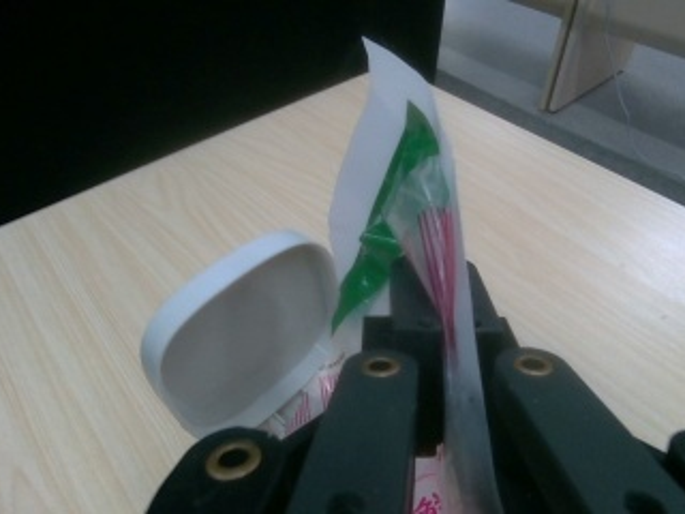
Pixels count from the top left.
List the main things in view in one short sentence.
There is a dark gripper, a thin packet with green and pink markings, an open white lid and a light wooden table.
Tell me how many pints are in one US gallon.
Eight pints
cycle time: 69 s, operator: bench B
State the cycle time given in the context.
The cycle time is 69 s.
Order the point at (135, 437) and the white lid @ (242, 326) by distance to the camera: which is closest? Answer in a sentence.
That's the white lid @ (242, 326).
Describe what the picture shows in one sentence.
A black gripper holds a thin white and clear packet with green and pink markings above a light wood tabletop, next to an open white container.
How far off is the white lid @ (242, 326) from the point at (16, 315)? (Unit: centimetres) Tell me briefly.
Roughly 29.7cm.
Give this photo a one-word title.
Grasp
please estimate depth for the point at (103, 277)
(Unit: centimetres) Answer in a sentence.
It's roughly 39.0cm from the lens.
Is the point at (82, 384) in excess of 10cm from the lens?
yes
